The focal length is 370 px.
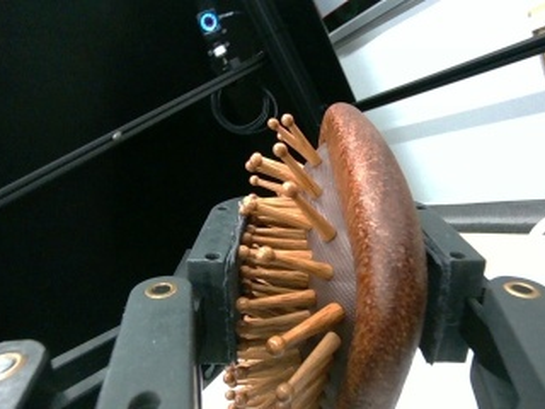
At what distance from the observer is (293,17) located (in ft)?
4.586

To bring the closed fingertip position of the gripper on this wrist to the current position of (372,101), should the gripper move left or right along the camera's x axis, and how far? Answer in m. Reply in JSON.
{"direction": "right", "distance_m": 0.332}

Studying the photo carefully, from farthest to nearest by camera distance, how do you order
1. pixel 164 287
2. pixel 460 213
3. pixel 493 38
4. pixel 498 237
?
pixel 460 213
pixel 493 38
pixel 498 237
pixel 164 287

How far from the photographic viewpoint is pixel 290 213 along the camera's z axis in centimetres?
10.2

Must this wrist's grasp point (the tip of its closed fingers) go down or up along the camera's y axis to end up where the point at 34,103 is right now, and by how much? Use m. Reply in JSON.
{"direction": "up", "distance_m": 0.300}

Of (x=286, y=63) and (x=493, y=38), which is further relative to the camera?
(x=286, y=63)

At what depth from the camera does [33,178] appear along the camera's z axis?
105.0 cm

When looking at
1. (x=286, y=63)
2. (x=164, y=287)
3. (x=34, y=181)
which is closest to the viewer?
(x=164, y=287)

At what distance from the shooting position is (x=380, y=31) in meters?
1.399

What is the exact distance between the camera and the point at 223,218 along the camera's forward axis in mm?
104

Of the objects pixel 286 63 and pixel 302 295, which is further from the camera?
pixel 286 63

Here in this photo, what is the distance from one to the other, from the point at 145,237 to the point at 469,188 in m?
1.286

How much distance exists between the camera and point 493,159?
4.506 ft

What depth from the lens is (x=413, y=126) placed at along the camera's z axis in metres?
1.539

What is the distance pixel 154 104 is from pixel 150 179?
0.847ft

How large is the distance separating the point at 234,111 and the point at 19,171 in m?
0.757

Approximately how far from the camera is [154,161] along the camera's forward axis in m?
1.289

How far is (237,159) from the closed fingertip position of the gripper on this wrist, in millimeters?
1396

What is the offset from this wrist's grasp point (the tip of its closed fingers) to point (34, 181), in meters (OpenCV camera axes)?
(-0.675, -0.071, 0.939)

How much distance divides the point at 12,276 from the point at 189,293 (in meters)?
1.234

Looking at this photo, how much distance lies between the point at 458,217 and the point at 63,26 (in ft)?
5.342

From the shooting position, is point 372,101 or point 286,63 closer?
point 372,101

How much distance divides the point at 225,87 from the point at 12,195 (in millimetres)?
797

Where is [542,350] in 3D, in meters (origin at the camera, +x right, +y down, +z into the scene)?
(0.042, 0.023, 0.056)

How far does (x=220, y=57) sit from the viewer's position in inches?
54.93

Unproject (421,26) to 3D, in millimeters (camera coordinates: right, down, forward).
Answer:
(526, -628, 1279)

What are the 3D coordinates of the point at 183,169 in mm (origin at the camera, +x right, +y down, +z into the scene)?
(-322, -127, 1354)
